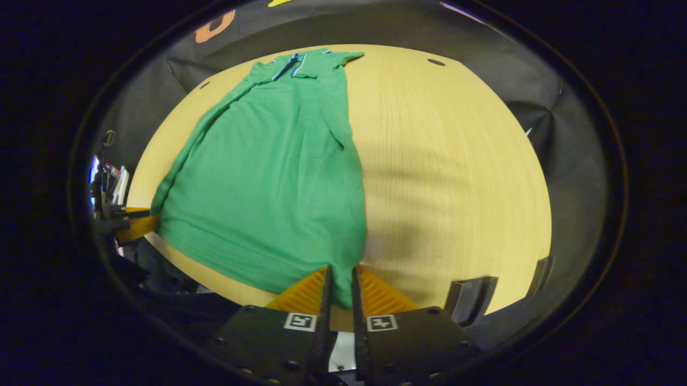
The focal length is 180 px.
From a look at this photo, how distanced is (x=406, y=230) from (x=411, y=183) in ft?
0.173

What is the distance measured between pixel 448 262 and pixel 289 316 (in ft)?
0.479

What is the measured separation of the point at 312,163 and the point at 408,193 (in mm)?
101

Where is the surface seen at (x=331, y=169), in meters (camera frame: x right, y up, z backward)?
(-0.008, 0.044, -0.167)

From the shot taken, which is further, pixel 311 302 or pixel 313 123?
pixel 313 123

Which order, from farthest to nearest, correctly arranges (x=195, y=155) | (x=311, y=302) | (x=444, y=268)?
1. (x=195, y=155)
2. (x=444, y=268)
3. (x=311, y=302)

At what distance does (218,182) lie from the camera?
17.4cm

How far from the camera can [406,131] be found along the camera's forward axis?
18.1 cm

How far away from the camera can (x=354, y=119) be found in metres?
0.191

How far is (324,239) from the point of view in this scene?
0.149m

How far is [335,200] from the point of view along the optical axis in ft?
0.516

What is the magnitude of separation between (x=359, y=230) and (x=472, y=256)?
0.122 meters

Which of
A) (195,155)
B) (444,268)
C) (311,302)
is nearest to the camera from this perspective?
(311,302)

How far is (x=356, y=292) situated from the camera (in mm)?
104

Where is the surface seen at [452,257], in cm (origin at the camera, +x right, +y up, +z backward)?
(10.7, -5.1, -13.9)

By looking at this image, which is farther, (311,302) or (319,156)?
(319,156)

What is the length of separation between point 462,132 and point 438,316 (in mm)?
240

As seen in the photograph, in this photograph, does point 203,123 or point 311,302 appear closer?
point 311,302

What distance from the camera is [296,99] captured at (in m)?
0.200

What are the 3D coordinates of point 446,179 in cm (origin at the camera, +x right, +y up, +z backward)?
(11.2, 3.6, -16.0)

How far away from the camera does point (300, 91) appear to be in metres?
0.207

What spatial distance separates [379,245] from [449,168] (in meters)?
0.122

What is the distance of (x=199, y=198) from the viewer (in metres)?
0.170
